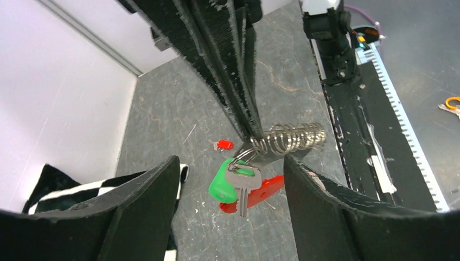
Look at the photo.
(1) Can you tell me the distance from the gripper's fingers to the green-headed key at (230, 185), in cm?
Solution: 2.1 cm
